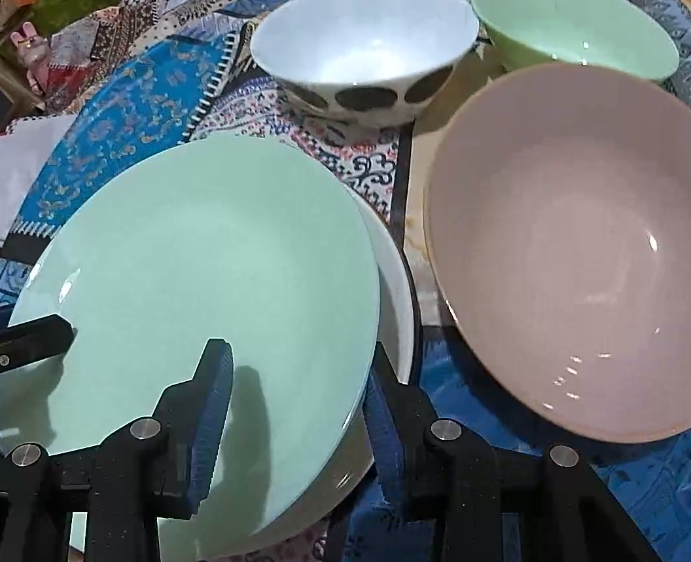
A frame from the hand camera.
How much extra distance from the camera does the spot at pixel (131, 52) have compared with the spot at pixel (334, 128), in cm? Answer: 27.3
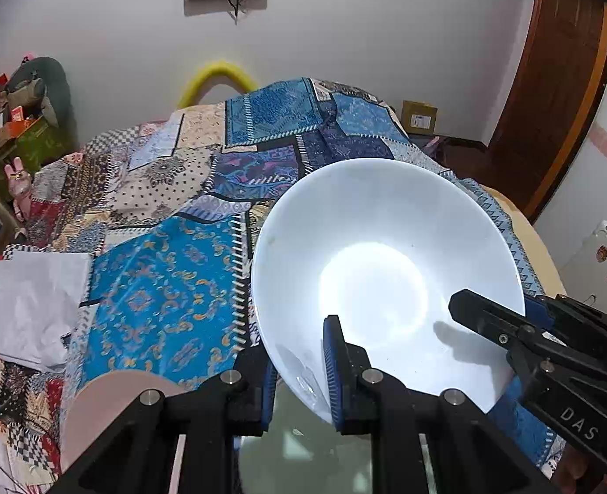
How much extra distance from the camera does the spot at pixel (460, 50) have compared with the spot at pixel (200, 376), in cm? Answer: 99.0
